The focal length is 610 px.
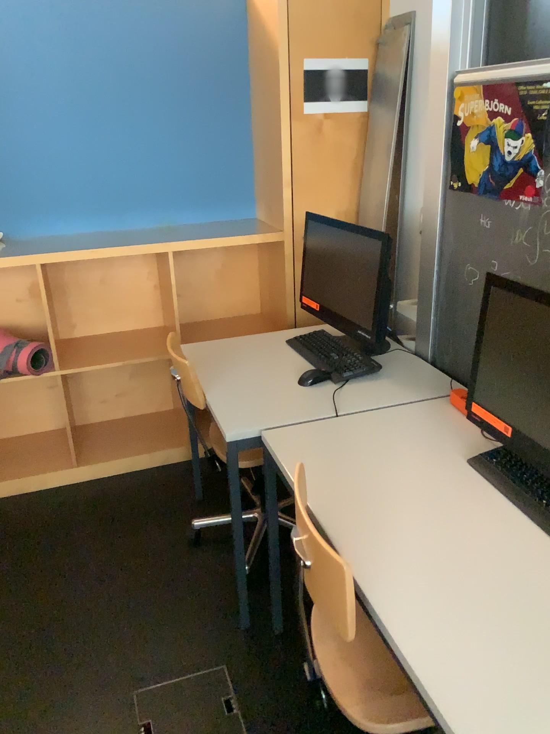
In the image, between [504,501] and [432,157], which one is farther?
[432,157]

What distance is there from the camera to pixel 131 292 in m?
3.10

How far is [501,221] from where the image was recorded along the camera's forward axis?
170 centimetres

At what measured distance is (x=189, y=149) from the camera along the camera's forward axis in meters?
2.94

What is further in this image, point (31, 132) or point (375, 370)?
point (31, 132)

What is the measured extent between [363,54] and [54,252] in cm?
156

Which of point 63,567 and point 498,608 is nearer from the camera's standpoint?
point 498,608

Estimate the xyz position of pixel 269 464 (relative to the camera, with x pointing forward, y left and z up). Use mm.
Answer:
(1763, 13, -305)

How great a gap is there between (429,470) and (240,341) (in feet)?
3.80

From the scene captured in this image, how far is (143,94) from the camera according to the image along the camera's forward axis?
2.79 m

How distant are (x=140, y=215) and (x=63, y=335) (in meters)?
0.71

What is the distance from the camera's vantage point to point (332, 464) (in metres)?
1.55

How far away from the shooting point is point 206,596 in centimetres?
214

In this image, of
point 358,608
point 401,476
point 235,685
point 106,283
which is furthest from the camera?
point 106,283

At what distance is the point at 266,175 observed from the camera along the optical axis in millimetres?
2834

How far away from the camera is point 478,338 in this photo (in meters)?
1.58

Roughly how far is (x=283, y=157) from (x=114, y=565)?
1.80 metres

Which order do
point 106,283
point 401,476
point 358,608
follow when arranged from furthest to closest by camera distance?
point 106,283 > point 401,476 > point 358,608

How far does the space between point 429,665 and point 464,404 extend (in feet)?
3.25

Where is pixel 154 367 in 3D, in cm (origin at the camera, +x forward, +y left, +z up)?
(333, 65, -4)

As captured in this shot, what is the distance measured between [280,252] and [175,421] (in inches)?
42.4

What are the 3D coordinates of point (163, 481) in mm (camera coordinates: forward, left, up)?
(2824, 512, -568)

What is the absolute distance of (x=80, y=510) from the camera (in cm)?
265
